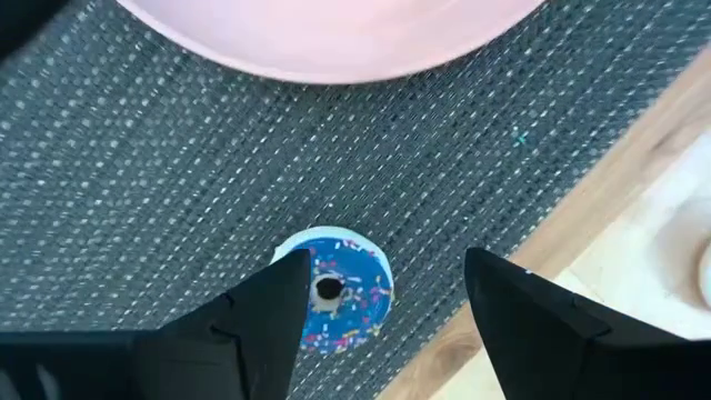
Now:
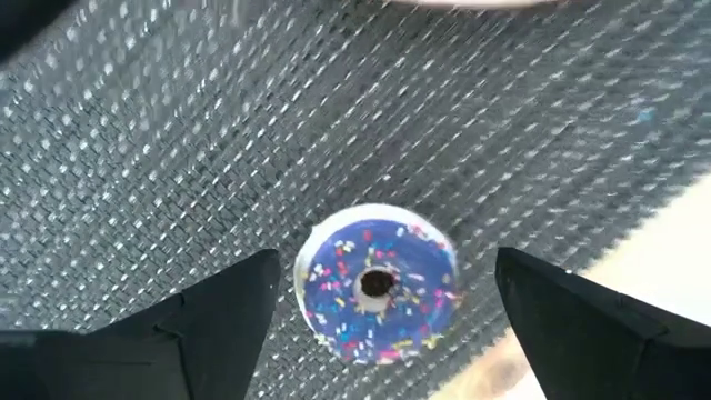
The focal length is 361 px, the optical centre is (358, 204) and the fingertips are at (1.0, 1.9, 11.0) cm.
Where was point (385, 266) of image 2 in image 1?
[331, 273]
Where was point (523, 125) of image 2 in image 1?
[432, 153]
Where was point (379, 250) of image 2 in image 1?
[323, 261]
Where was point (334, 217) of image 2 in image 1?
[290, 239]
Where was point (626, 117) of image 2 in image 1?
[510, 140]
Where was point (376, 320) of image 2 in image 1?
[329, 317]
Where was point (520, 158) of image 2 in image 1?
[433, 179]
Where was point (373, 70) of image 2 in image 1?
[311, 125]
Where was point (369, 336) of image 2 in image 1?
[324, 329]
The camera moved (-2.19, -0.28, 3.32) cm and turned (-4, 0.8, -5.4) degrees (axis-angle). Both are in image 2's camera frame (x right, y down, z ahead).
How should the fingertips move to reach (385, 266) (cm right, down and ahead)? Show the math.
Match in image 1: (331, 273)
Lens distortion: small
With the camera's turn undone = (331, 273) rotated by (4, -0.8, 5.4) degrees = (321, 244)
Shift in x = 321 − 385 = -64 px
Pixels from centre = 321 − 358 = -37 px
Depth = (focal length × move right − pixels from centre × move ahead) / shift = (361 × (-2.19) − (-37) × 3.32) / (-64) = (-790.59 − (-122.84)) / (-64) = -667.75 / (-64) = 10.4 cm
Right of the camera = (x − centre x) × depth / focal length = (385 − 358) × 10.4 / 361 = 0.8 cm
Down from the camera = (y − centre y) × depth / focal length = (266 − 204) × 10.4 / 361 = 1.8 cm
From the fingertips = (right, down, depth) − fingertips = (0.8, 1.8, 10.4) − (1.0, 1.9, 11.0) = (-0.2, -0.1, -0.6) cm
Is that point where the fingertips would close? yes
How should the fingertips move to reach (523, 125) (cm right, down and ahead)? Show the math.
Match in image 1: (432, 153)
Lens distortion: small
With the camera's turn undone = (432, 153) rotated by (4, -0.8, 5.4) degrees = (433, 134)
Shift in x = 433 − 523 = -90 px
Pixels from centre = 433 − 358 = 75 px
Depth = (focal length × move right − pixels from centre × move ahead) / shift = (361 × (-2.19) − 75 × 3.32) / (-90) = (-790.59 − 249) / (-90) = -1039.59 / (-90) = 11.6 cm
Right of the camera = (x − centre x) × depth / focal length = (523 − 358) × 11.6 / 361 = 5.3 cm
Down from the camera = (y − centre y) × depth / focal length = (125 − 204) × 11.6 / 361 = -2.5 cm
From the fingertips = (right, down, depth) − fingertips = (5.3, -2.5, 11.6) − (1.0, 1.9, 11.0) = (4.3, -4.4, 0.6) cm
Is that point where the fingertips would close? no
